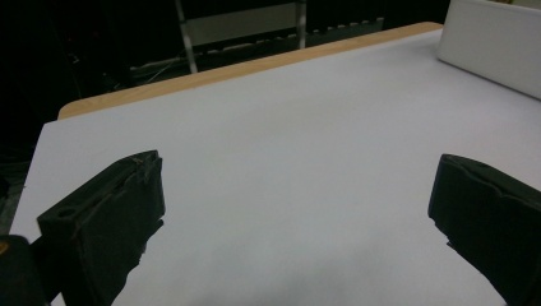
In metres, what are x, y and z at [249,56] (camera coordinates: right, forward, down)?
(-0.158, 2.069, -0.724)

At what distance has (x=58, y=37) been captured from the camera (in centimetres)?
109.6

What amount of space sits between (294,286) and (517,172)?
0.236 m

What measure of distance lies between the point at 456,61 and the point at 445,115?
0.147 m

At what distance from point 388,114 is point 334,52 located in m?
0.240

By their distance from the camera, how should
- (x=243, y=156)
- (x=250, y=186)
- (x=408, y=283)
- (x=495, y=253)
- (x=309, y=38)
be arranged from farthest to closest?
(x=309, y=38) > (x=243, y=156) > (x=250, y=186) > (x=408, y=283) > (x=495, y=253)

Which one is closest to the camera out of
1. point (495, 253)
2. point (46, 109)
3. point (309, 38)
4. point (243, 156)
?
point (495, 253)

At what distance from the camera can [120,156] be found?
300 mm

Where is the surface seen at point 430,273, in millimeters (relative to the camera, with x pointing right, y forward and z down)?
(110, 188, 82)

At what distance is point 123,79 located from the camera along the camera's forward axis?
1.548 m

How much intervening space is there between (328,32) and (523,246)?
2.609m

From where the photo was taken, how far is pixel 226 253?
8.15 inches

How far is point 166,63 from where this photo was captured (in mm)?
2041

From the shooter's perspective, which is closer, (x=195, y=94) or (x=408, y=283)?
(x=408, y=283)

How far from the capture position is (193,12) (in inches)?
64.14

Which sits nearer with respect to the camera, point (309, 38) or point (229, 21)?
point (229, 21)

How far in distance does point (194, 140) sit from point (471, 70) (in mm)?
404

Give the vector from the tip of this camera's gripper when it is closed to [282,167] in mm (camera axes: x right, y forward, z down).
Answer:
(2, 161, 6)

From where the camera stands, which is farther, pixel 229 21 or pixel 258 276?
pixel 229 21

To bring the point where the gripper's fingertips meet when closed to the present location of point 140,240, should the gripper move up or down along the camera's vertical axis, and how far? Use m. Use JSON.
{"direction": "down", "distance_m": 0.017}

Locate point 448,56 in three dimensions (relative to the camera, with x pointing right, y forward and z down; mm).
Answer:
(276, 426, -150)

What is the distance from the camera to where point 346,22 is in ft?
8.066

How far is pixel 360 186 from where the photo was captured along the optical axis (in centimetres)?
25.1

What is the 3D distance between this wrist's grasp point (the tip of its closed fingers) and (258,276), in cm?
11.2

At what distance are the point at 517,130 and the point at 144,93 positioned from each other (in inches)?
19.40

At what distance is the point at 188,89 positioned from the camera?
0.413 m

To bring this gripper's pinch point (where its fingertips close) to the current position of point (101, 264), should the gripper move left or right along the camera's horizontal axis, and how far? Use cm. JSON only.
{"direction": "left", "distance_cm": 4.8}
